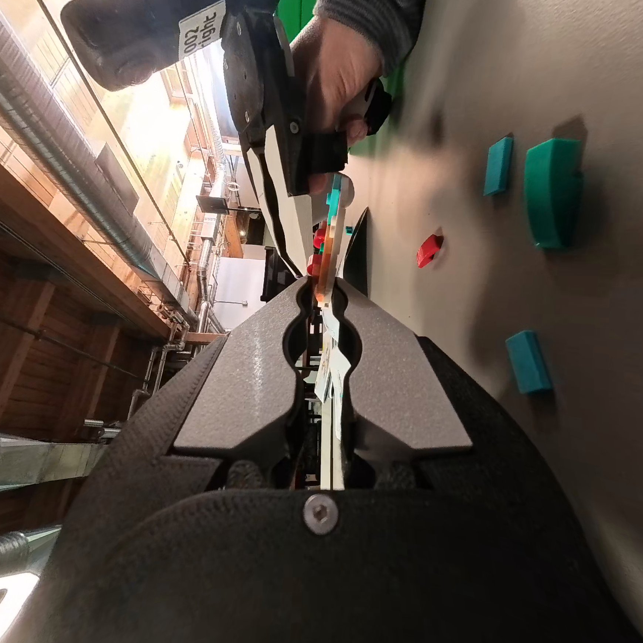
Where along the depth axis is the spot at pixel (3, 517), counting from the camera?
297.1 centimetres.
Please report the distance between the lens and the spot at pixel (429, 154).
15.3 centimetres.
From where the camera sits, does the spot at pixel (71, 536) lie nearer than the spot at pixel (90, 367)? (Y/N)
Y.
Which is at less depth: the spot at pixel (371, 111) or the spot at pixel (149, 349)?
The spot at pixel (371, 111).
